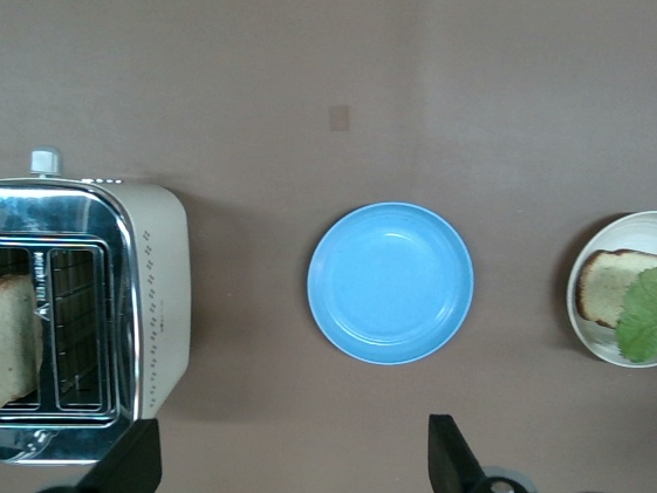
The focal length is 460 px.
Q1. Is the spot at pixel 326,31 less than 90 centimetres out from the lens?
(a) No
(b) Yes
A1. (b)

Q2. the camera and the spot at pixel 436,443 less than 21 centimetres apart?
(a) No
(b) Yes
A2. (b)

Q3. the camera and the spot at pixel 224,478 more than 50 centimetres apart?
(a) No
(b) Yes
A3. (b)

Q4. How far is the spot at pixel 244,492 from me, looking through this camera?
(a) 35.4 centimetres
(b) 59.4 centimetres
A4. (b)

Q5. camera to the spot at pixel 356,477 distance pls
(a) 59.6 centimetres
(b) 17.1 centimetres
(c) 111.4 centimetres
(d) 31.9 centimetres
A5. (a)

